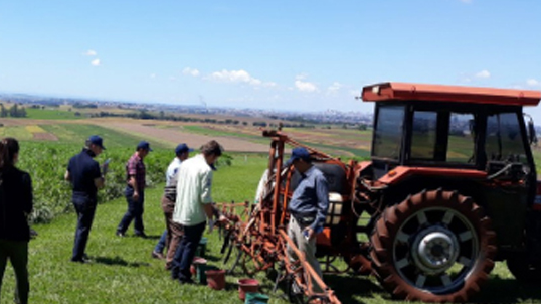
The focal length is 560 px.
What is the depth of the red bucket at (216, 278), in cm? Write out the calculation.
Edges: (215, 268), (215, 290)
Physical size ≈ 28.7 cm
Size in the image = 290 - 268 = 22 px
Distance from the camera = focal length · physical size / size in the image = 560 · 28.7 / 22 = 730.5 cm
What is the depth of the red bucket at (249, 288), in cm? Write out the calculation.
Edges: (244, 277), (244, 300)
Physical size ≈ 29.0 cm
Size in the image = 300 - 277 = 23 px
Distance from the camera = focal length · physical size / size in the image = 560 · 29.0 / 23 = 706.1 cm
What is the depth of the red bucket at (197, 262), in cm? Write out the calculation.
Edges: (191, 273), (206, 259)
Physical size ≈ 29.1 cm
Size in the image = √((206 - 191)² + (273 - 259)²) = 21 px
Distance from the camera = focal length · physical size / size in the image = 560 · 29.1 / 21 = 776.0 cm
